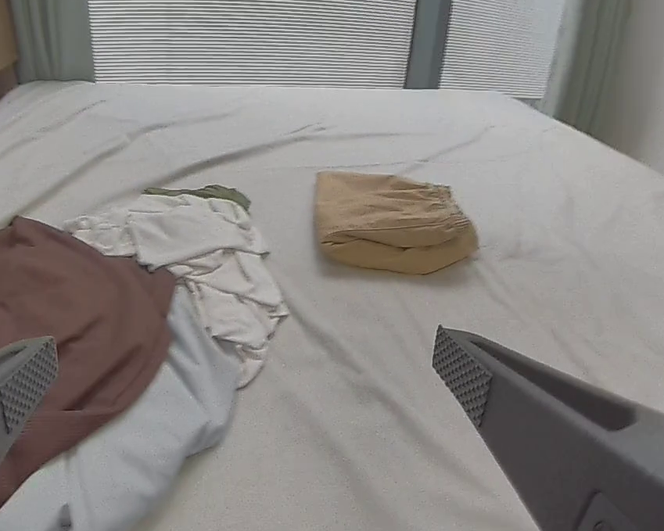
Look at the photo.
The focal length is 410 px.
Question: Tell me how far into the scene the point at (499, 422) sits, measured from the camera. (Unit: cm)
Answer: 8.4

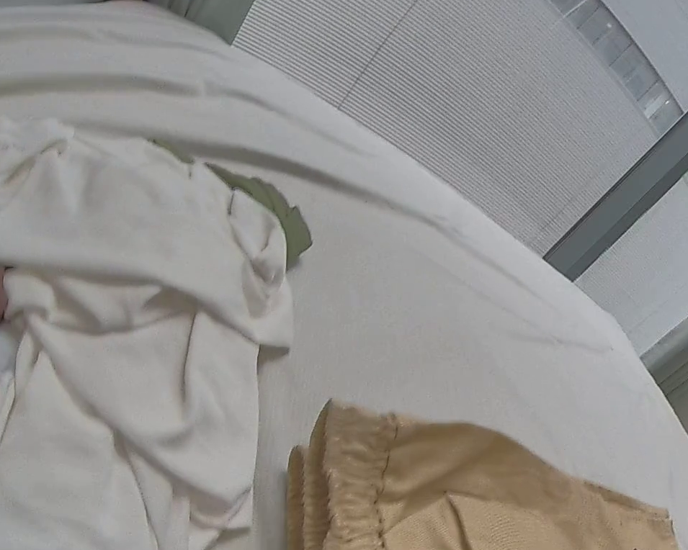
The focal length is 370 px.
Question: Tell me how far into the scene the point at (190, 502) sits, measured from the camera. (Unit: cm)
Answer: 13.3

